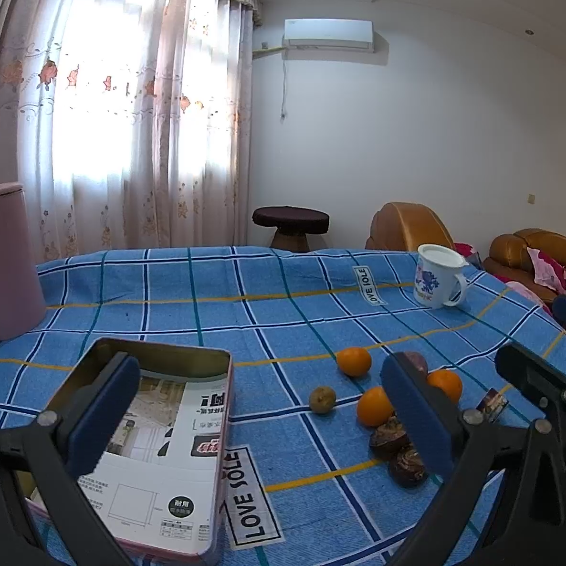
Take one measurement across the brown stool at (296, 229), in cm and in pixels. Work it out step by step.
Physical size ≈ 52.0 cm
Endpoints: (256, 224), (324, 233)
Size in the image = √((324 − 256)² + (233 − 224)²) = 69 px
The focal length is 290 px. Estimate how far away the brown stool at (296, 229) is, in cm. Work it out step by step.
Distance = focal length × physical size / size in the image = 290 × 52.0 / 69 = 218.6 cm
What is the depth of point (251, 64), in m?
2.133
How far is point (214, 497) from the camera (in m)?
0.133
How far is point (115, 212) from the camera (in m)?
1.251
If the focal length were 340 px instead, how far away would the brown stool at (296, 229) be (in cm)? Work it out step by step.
Distance = focal length × physical size / size in the image = 340 × 52.0 / 69 = 256.2 cm
